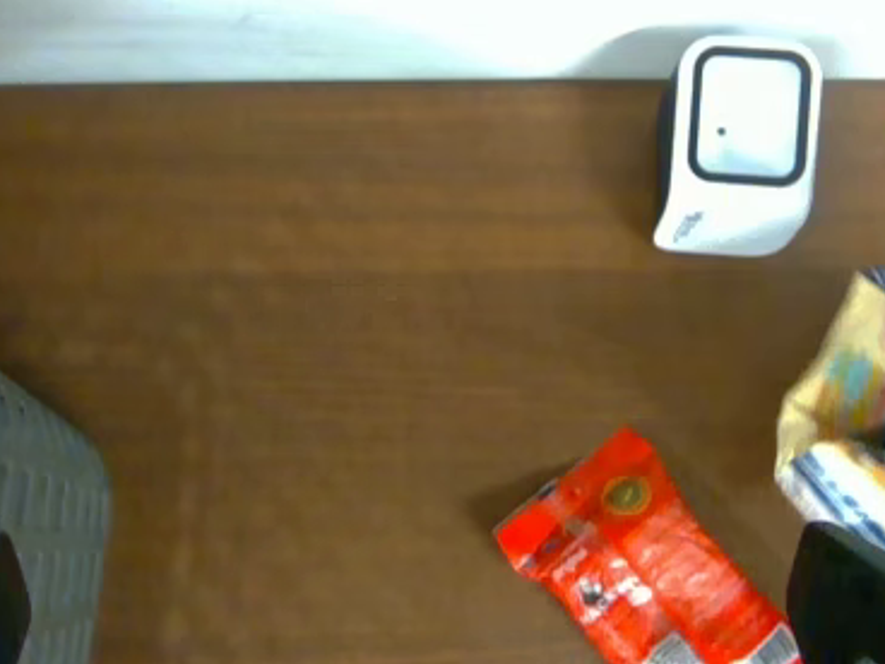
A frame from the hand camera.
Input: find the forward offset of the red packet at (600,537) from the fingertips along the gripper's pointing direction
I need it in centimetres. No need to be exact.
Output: 28 centimetres.
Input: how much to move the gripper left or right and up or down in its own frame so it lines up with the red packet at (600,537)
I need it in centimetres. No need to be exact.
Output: Right by 11 centimetres, then down by 25 centimetres.
